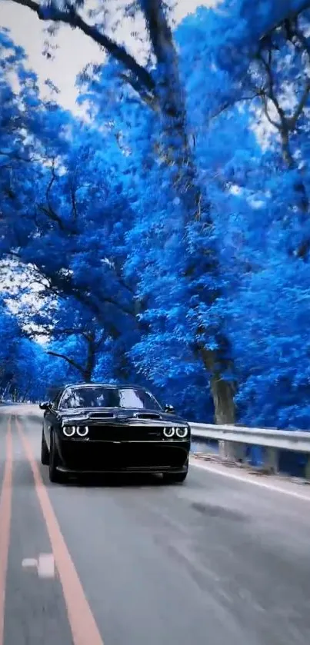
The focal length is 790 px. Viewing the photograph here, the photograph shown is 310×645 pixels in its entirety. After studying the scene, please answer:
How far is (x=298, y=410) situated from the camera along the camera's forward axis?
685 inches

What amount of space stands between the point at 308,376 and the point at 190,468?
13.1ft

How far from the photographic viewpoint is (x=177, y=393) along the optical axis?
28.0 m

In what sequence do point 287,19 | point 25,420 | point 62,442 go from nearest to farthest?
point 62,442
point 287,19
point 25,420

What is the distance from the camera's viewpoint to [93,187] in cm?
3309

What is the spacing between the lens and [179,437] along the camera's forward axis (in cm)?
1056

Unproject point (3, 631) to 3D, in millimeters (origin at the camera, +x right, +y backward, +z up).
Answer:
(-805, -4207, -1642)

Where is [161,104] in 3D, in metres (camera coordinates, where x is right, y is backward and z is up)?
(0.19, -22.11, 6.08)

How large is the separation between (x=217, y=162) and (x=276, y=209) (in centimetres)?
304

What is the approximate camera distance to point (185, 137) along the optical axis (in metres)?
21.7

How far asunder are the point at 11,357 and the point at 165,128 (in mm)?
60204

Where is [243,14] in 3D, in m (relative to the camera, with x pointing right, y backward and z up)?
(2.45, -21.97, 8.55)

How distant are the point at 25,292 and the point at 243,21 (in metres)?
19.4

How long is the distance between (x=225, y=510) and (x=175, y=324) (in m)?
14.3

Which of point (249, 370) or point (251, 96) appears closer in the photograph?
point (249, 370)

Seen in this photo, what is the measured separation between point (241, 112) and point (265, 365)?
10.0 m

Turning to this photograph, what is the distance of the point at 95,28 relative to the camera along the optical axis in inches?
925

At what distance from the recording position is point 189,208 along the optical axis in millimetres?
21672

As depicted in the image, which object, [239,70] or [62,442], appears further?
[239,70]

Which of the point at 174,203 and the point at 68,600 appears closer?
the point at 68,600

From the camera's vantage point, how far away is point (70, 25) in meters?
23.6

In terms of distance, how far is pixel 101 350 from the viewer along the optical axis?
3884 centimetres

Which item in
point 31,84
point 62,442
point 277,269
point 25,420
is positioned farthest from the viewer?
point 25,420
